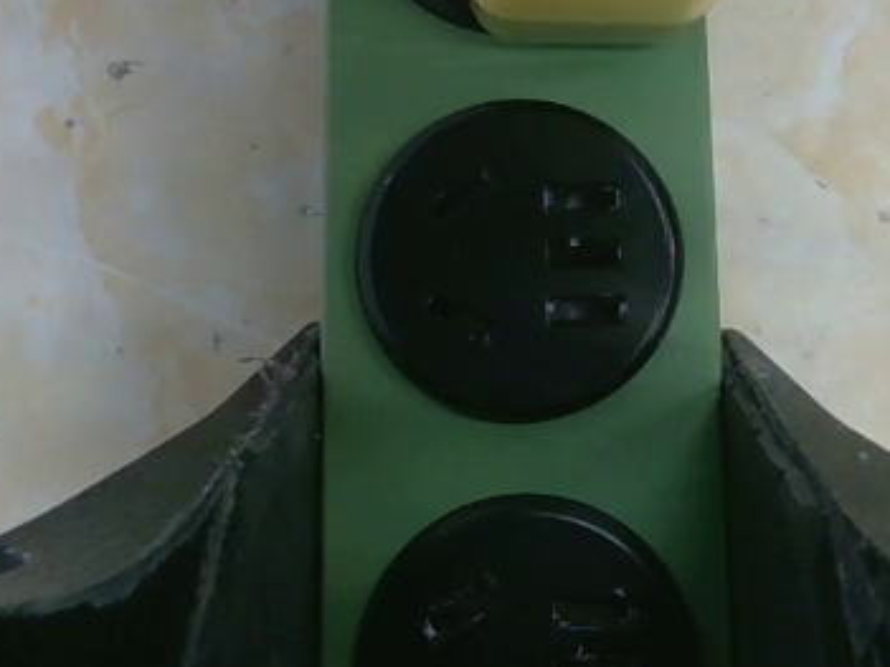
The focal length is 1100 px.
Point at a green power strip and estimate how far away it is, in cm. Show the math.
Pixel: (625, 457)
Opposite edges: (328, 220), (713, 220)
Size in the image = 713 - 328 = 385 px
True size ≈ 4.4 cm
Depth = focal length × true size / size in the image = 1100 × 4.4 / 385 = 12.6 cm
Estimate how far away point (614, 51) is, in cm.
12.8
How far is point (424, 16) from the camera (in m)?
0.128
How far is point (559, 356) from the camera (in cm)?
12.0
